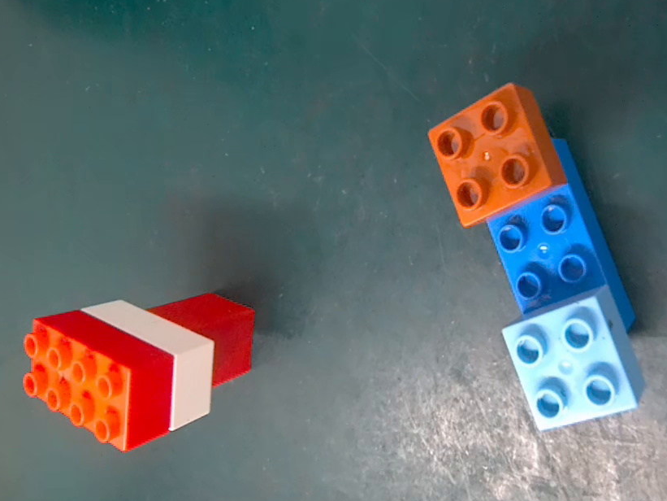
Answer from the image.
For the partly built carrot to get to the light-blue brick seen at [572, 359], it must be dragged across the image to the right.
Which way the partly built carrot moves to reach the orange brick seen at [489, 152], left or right in the image: right.
Horizontal move in the image needed to bring the blue brick seen at [552, 250] to the partly built carrot: left.
the on-screen vertical direction for getting the blue brick seen at [552, 250] to the light-blue brick seen at [572, 359] is down
The way the blue brick seen at [552, 250] must go, vertically in the frame, to land at the orange brick seen at [489, 152] is up.
